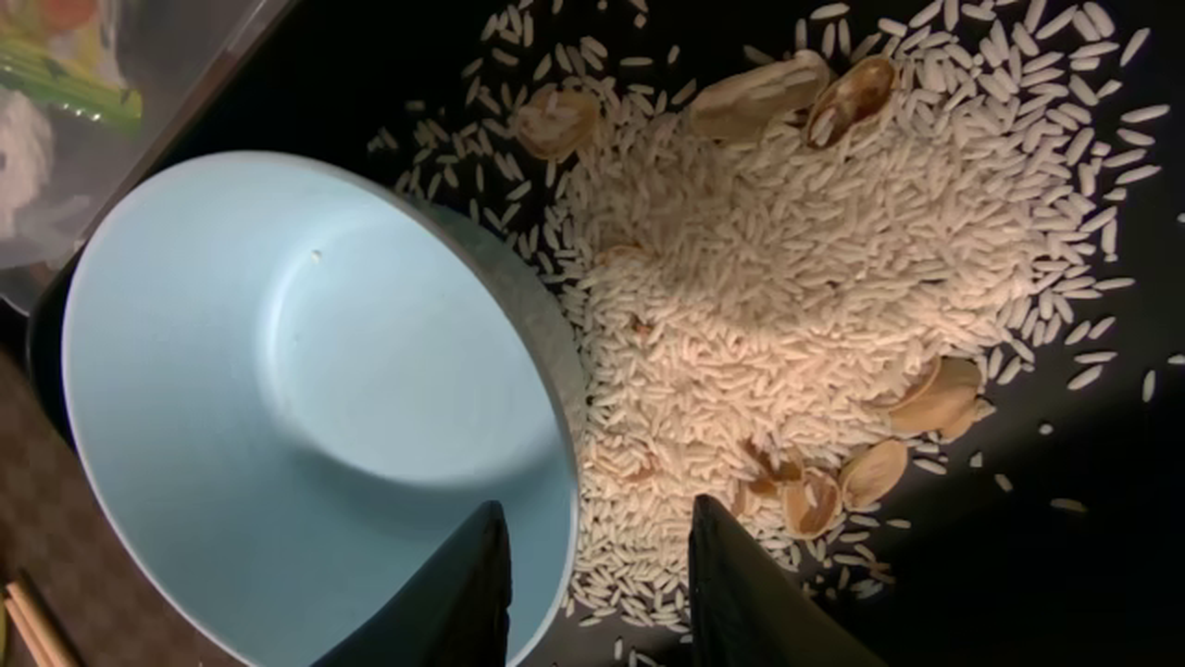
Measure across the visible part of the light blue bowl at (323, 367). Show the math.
Physical size ≈ 11.3 cm
Opposite edges: (69, 410), (580, 410)
Size in the image = 580 - 69 = 511 px
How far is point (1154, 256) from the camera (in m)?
0.116
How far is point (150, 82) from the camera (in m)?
0.144
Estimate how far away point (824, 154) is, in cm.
12.3
